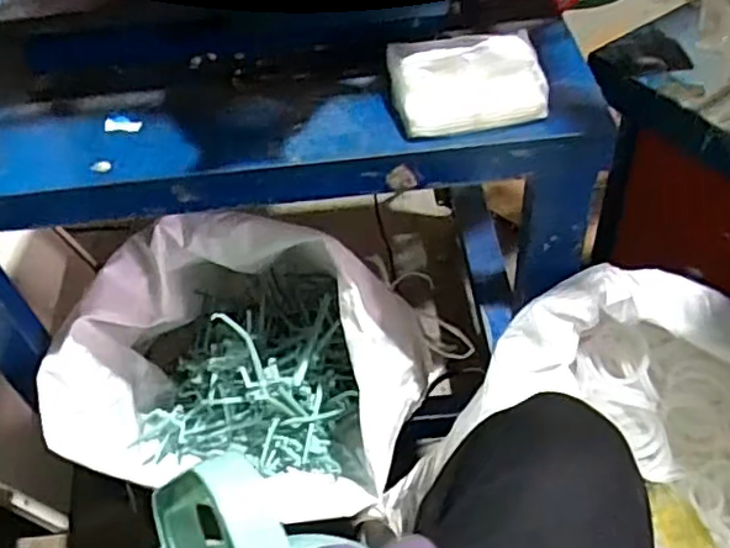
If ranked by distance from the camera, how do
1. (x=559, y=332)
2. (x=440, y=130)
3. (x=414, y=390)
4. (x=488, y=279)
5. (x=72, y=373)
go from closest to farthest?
(x=440, y=130) → (x=559, y=332) → (x=72, y=373) → (x=414, y=390) → (x=488, y=279)

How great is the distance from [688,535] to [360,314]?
0.368 meters

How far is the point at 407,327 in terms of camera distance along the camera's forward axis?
0.857 meters

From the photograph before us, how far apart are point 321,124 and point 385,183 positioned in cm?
7.6

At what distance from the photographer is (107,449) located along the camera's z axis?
0.765 m

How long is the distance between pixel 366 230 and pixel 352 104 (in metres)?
0.719

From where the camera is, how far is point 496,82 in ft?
1.902

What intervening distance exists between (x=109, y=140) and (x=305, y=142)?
6.93 inches

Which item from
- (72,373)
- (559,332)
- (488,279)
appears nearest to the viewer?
(559,332)

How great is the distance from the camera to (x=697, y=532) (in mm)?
640

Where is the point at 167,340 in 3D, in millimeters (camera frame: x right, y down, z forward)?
(-284, 95, 1024)

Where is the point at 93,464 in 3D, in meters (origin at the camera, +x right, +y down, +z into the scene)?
(-0.283, 0.198, 0.743)

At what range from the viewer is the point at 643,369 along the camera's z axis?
28.83 inches

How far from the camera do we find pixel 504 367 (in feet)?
2.204

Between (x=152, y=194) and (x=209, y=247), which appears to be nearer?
(x=152, y=194)

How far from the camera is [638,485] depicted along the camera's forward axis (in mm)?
462

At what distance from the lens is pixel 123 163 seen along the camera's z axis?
60.5 cm

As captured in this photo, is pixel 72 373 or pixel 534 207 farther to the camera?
pixel 72 373

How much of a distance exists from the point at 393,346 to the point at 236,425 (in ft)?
0.765

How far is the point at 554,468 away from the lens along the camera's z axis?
1.416 ft

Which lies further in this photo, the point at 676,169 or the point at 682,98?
the point at 676,169

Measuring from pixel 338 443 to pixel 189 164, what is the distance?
0.401 metres

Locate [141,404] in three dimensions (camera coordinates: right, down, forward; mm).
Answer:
(-273, 159, 870)
